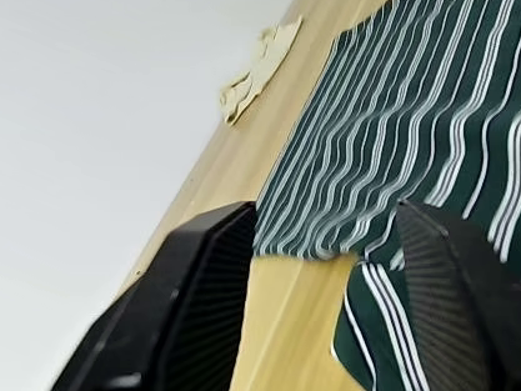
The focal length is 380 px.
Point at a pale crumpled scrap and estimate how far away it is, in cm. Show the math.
Position in the image: (258, 73)
Endpoints: (224, 118), (287, 24)
Size in pixels = √((287 − 224)² + (118 − 24)²) = 113 px
True size ≈ 21.5 cm
Depth = focal length × true size / size in pixels = 380 × 21.5 / 113 = 72.3 cm
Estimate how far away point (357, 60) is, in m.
0.382
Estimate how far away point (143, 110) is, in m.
0.693
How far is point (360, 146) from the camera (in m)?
0.281
